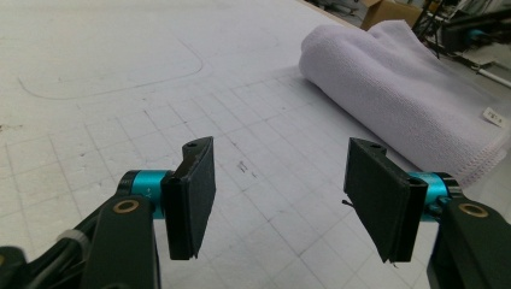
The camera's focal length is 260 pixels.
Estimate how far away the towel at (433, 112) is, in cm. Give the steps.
True span ~ 17.7 cm
Edge pixels: (323, 25), (497, 163)
Span in pixels = sqrt((497 - 323)**2 + (163 - 25)**2) = 222 px
Distance = focal length * true span / span in pixels = 260 * 17.7 / 222 = 20.7 cm
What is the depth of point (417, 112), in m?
0.195
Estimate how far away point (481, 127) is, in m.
0.201
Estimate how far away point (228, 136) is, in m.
0.189
